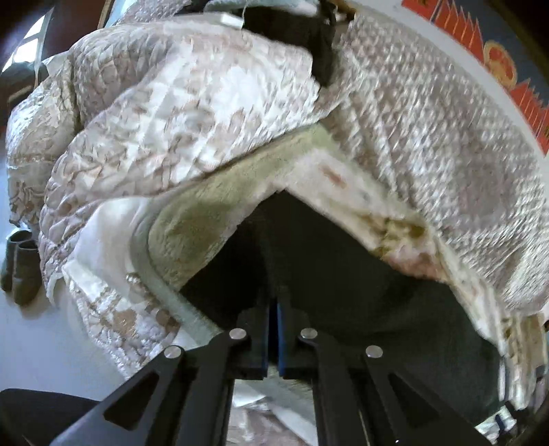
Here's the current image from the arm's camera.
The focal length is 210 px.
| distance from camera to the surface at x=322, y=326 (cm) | 14.6 |
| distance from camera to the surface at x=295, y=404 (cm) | 10.7 |
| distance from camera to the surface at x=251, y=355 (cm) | 6.9 |
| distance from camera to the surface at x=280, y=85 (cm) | 24.4 |
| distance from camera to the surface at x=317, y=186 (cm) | 27.9 |
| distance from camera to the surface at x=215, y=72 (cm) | 15.5 |
